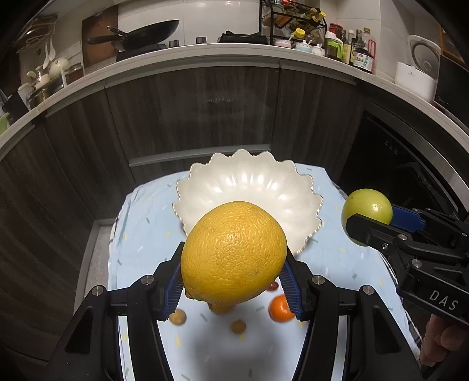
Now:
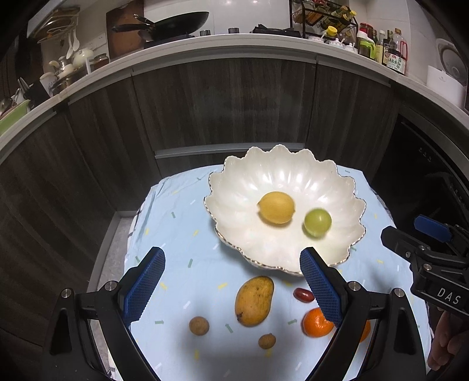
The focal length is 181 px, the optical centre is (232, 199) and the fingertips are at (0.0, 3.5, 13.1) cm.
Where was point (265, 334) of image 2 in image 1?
[235, 320]
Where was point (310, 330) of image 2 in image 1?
[277, 315]
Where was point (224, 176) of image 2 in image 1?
[191, 182]
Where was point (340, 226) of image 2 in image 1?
[298, 220]
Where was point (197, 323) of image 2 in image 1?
[175, 314]
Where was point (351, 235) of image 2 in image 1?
[308, 227]
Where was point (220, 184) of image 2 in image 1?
[187, 189]
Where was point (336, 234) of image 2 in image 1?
[295, 228]
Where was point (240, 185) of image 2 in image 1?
[206, 189]
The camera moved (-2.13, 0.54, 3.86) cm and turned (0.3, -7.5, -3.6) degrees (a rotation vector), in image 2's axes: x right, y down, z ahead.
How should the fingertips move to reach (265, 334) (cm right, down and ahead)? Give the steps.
Same point in image 1: (235, 320)
Lens distortion: too large to triangulate
Depth by eye ≈ 19.6 cm
Right of the camera ≈ 4.6 cm
Down from the camera ≈ 18.7 cm
From the fingertips = (right, down, depth) - fingertips = (4.6, 18.7, 19.6) - (0.0, 3.5, 13.1) = (4.6, 15.2, 6.5) cm
Is that point where the fingertips would close? no
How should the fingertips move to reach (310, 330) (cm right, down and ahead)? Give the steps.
Same point in image 1: (277, 315)
Lens distortion: too large to triangulate
Depth by eye ≈ 17.3 cm
Right of the camera ≈ 10.3 cm
Down from the camera ≈ 17.1 cm
From the fingertips = (right, down, depth) - fingertips = (10.3, 17.1, 17.3) - (0.0, 3.5, 13.1) = (10.3, 13.6, 4.2) cm
Is that point where the fingertips would close? no
